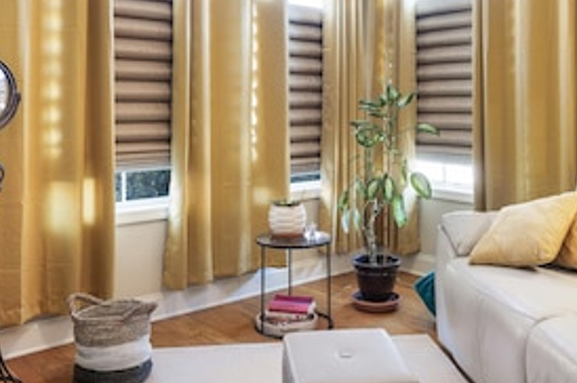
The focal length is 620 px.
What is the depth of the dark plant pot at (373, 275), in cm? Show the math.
Opposite edges: (377, 253), (377, 303)
Real size ≈ 29.2 cm
Size in the image = 303 − 253 = 50 px
Distance = focal length × real size / size in the image = 620 × 29.2 / 50 = 362.1 cm
